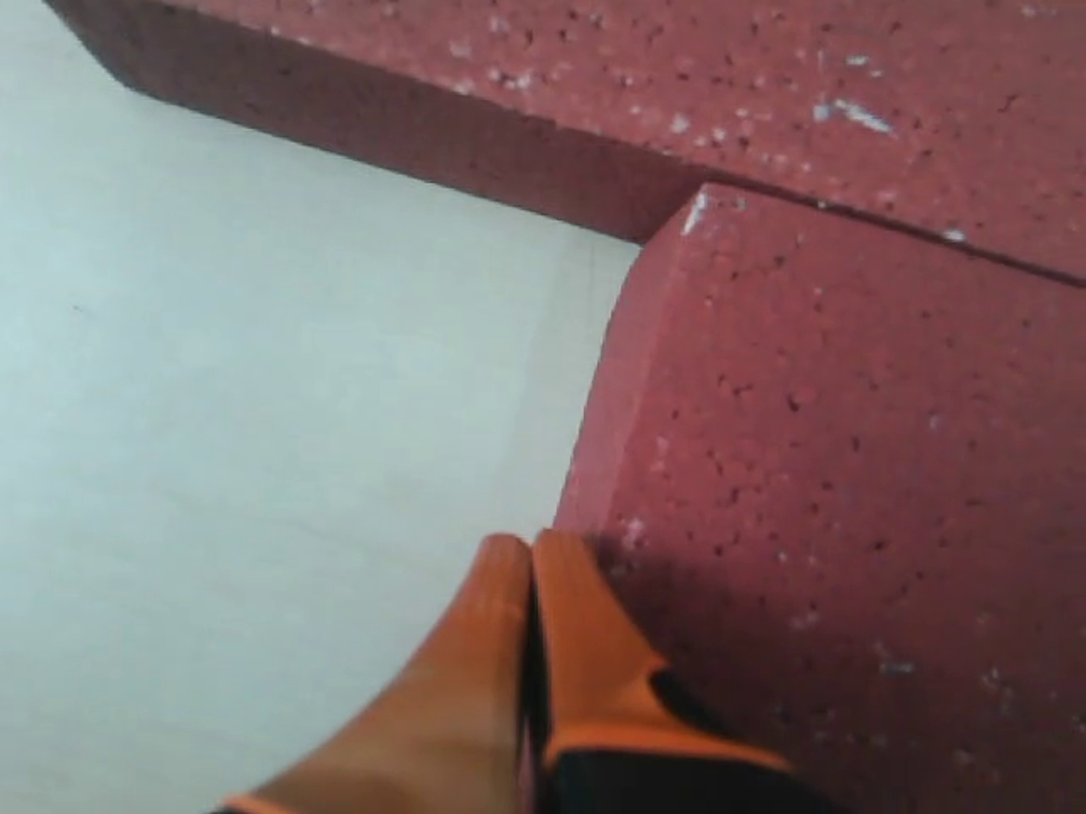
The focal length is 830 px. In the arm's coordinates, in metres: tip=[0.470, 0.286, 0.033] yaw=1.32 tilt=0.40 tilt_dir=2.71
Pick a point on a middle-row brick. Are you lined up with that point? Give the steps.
Middle-row brick: at (850, 509)
Where the gripper would land: (514, 537)
Error right in the image ≈ 0.045 m
Error up in the image ≈ 0.013 m
Image right, in the arm's axes = (cos(yaw), sin(yaw)) = (cos(1.32), sin(1.32)) = (0.248, 0.969)
Image up, in the arm's axes = (-sin(yaw), cos(yaw)) = (-0.969, 0.248)
Move = error right * image right + error up * image up = 0.045 * (0.248, 0.969) + 0.013 * (-0.969, 0.248) = (-0.001, 0.047) m
Target = tip + move = (0.470, 0.286) + (-0.001, 0.047) = (0.469, 0.333) m
Length of the move = sqrt((-0.001)^2 + 0.047^2) = 0.047 m
Lined up (within 0.02 m)? 0.047 >= 0.02, so no
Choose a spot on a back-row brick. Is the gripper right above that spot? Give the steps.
Back-row brick: at (681, 83)
Where the gripper would land: (514, 537)
Error right in the image ≈ 0.021 m
Error up in the image ≈ 0.076 m
Image right, in the arm's axes = (cos(yaw), sin(yaw)) = (cos(1.32), sin(1.32)) = (0.248, 0.969)
Image up, in the arm's axes = (-sin(yaw), cos(yaw)) = (-0.969, 0.248)
Move = error right * image right + error up * image up = 0.021 * (0.248, 0.969) + 0.076 * (-0.969, 0.248) = (-0.068, 0.039) m
Target = tip + move = (0.470, 0.286) + (-0.068, 0.039) = (0.402, 0.325) m
Length of the move = sqrt((-0.068)^2 + 0.039^2) = 0.078 m
Lined up (within 0.02 m)? 0.078 >= 0.02, so no
